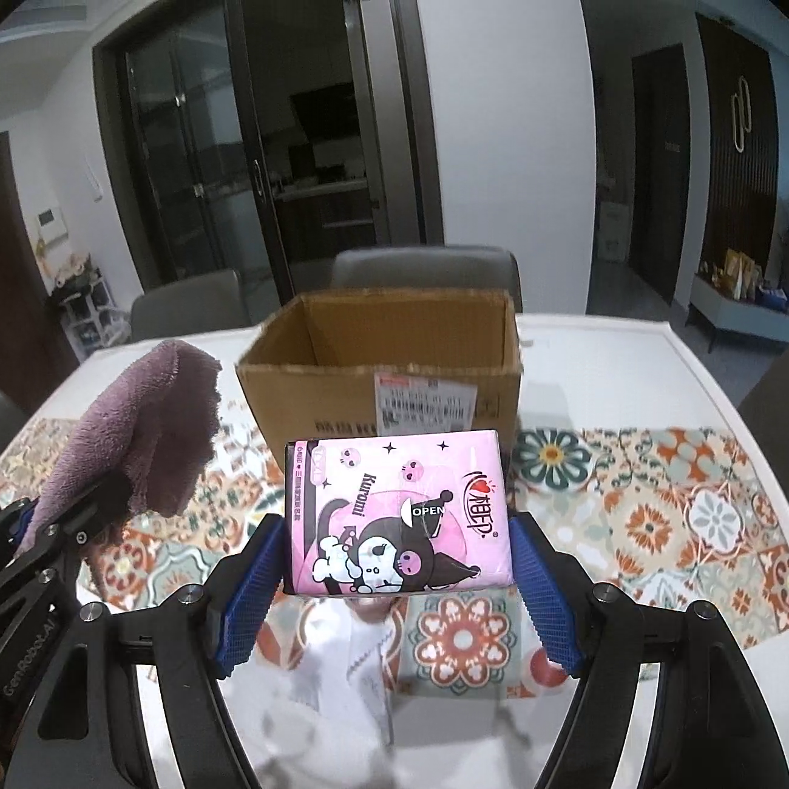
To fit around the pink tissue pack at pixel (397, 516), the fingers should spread 7.0 cm.
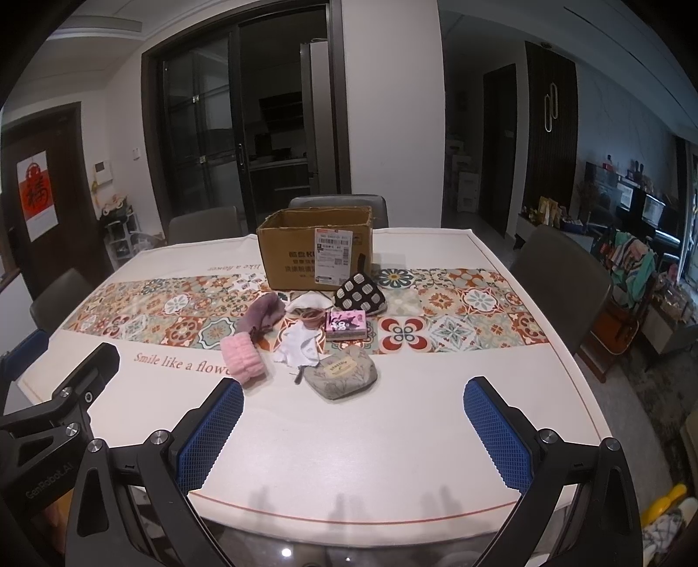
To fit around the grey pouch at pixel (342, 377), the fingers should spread 9.4 cm.
